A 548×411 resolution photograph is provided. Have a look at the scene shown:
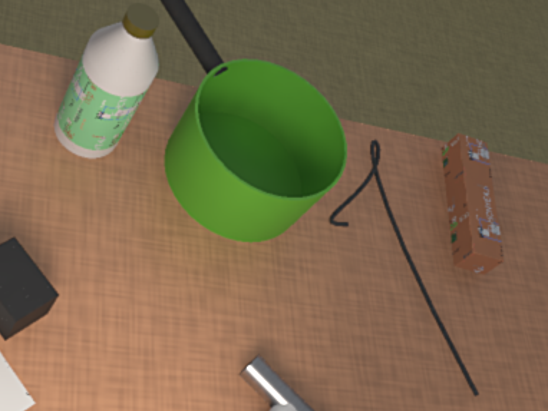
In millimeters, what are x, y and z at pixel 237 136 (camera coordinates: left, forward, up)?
(41, 969, 77)

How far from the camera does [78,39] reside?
190.3 centimetres

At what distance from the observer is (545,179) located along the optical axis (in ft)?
3.879

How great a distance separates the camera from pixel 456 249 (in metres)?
1.028

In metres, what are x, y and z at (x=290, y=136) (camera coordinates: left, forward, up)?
(-0.018, 0.981, 0.078)

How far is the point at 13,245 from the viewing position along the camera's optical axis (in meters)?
0.737

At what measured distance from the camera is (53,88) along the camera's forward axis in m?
0.894

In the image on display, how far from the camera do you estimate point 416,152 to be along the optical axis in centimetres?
109.5

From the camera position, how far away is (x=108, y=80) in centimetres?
77.3

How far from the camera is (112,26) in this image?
77.2 centimetres

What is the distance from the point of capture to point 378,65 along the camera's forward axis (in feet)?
7.603
